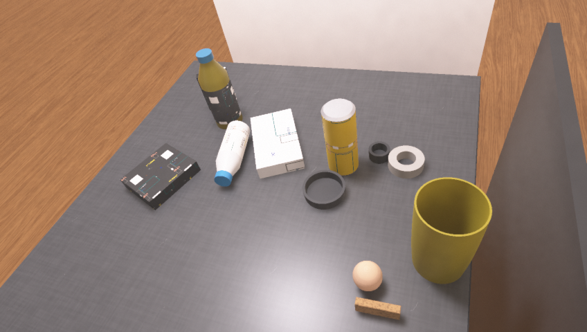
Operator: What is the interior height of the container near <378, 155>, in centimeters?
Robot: About 1.6 cm.
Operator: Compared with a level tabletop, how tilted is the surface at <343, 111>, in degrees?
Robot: About 0 degrees.
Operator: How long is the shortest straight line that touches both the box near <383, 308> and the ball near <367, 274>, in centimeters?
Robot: About 1.3 cm.
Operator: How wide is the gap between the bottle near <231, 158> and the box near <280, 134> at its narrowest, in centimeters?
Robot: About 0.5 cm.
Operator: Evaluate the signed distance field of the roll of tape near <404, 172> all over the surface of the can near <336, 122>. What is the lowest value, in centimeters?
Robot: About 5.1 cm.
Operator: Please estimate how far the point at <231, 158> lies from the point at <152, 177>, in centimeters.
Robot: About 15.5 cm.
